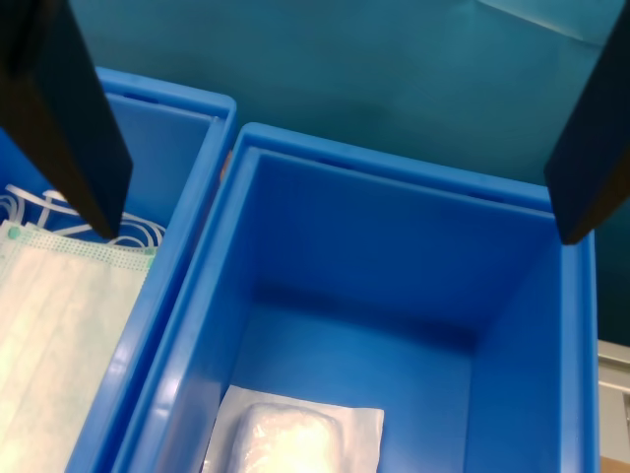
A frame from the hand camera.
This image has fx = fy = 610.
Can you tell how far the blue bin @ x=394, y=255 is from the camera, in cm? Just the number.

31.1

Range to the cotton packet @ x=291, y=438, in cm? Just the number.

29.0

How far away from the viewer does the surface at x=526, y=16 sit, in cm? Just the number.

29.3

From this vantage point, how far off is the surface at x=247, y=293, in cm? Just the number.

32.9

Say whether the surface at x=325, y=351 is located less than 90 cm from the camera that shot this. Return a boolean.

True

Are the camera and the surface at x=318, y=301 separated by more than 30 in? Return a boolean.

False

